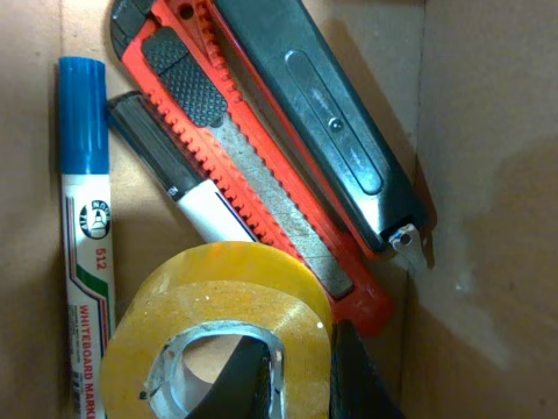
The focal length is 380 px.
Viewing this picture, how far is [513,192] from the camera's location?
0.271 ft

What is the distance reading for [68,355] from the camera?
138 millimetres

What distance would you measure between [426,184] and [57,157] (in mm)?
127

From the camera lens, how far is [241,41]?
0.104 m

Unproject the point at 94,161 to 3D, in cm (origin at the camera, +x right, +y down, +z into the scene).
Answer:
(-6.1, -1.6, 12.7)

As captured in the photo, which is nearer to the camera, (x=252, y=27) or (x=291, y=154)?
(x=252, y=27)

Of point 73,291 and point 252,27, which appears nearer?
point 252,27

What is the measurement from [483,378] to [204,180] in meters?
0.098

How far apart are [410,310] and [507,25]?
96 millimetres

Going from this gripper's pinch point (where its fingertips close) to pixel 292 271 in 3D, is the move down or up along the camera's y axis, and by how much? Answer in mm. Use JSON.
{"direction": "up", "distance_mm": 20}

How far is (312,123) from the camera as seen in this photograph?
4.13 inches

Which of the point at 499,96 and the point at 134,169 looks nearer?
the point at 499,96

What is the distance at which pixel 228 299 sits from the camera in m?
0.078

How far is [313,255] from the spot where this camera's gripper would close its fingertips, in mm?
42

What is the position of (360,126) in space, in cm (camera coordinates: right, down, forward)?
(2.3, -2.3, 10.5)

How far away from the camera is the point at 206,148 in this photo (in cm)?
12.7

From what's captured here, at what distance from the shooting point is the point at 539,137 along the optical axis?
75 mm

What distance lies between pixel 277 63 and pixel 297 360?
7.5cm

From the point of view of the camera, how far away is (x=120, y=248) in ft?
0.464

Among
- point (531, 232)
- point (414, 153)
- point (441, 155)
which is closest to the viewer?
point (531, 232)

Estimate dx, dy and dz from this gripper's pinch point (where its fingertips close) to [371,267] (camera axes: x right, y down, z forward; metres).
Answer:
(0.032, -0.012, 0.045)

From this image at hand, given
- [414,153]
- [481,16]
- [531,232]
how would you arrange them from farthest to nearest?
[414,153]
[481,16]
[531,232]

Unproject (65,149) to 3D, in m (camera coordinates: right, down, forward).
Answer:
(-0.069, -0.020, 0.125)

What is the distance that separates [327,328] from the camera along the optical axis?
80 mm

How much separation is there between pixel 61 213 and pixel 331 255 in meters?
0.095

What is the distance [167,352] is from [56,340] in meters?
0.070

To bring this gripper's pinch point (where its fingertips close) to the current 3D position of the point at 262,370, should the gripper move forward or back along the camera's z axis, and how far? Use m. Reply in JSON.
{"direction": "back", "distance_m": 0.022}
